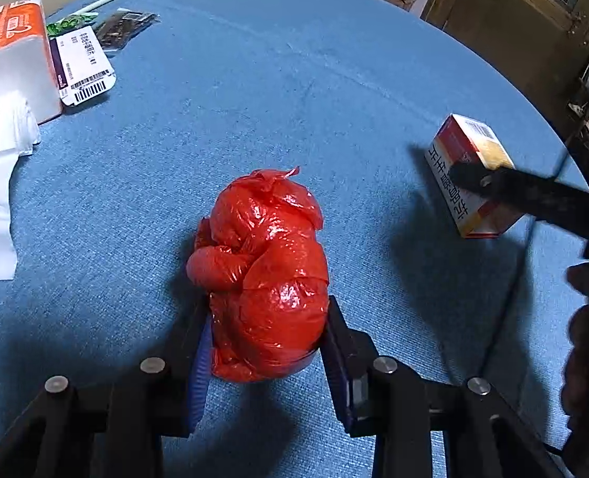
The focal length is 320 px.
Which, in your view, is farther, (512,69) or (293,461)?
(512,69)

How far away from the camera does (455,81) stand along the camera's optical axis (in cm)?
36.5

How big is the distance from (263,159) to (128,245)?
0.323 feet

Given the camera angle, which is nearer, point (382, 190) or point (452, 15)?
point (382, 190)

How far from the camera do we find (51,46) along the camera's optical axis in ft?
0.62

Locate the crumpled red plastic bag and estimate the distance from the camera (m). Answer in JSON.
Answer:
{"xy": [265, 272], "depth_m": 0.092}

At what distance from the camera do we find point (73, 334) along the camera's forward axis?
0.12 m

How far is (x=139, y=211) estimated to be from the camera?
0.518 feet

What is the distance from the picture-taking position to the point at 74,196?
0.15m

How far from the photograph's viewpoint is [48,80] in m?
0.15

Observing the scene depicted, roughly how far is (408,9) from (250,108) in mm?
2286

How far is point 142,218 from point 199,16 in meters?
0.28

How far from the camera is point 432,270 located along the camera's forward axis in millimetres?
188

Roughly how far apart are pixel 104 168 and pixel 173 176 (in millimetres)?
45

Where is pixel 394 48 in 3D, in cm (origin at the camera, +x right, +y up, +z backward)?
(14.2, 25.4, -36.5)

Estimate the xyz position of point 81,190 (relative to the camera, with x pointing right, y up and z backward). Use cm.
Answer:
(-12.2, 2.7, -15.4)

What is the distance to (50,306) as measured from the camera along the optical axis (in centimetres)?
11.9

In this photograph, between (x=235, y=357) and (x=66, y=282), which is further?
(x=66, y=282)
